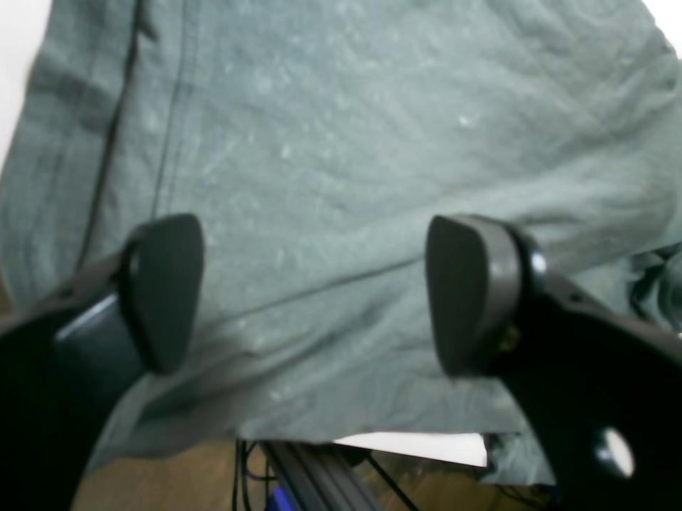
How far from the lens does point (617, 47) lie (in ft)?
1.015

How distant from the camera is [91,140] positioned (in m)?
0.155

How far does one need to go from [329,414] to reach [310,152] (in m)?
0.160

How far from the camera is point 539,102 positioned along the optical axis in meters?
0.274

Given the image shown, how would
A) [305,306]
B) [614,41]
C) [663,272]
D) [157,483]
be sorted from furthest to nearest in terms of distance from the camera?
1. [157,483]
2. [663,272]
3. [614,41]
4. [305,306]

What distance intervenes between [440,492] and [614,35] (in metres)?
1.768

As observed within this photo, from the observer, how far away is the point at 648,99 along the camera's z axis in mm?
345

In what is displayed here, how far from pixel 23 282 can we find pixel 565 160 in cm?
35.4

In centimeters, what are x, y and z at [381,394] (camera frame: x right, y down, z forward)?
(2.7, 9.4, 26.0)

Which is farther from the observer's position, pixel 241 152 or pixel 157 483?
pixel 157 483

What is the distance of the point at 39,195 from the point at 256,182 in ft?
0.300

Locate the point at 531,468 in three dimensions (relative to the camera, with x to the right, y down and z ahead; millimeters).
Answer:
(177, 199, 366)

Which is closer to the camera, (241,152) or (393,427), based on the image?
(241,152)

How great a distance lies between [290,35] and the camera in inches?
7.30

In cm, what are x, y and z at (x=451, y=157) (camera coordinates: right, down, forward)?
(7.0, -6.2, 25.0)

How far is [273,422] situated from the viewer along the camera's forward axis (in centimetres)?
22.1

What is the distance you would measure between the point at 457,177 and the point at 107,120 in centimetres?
20.1

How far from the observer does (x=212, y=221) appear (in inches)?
7.30

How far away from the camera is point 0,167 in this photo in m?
0.142

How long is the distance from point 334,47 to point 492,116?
4.67 inches

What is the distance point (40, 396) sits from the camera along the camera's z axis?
5.8cm

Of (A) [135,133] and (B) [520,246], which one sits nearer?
(B) [520,246]

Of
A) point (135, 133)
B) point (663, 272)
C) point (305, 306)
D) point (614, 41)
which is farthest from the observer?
point (663, 272)
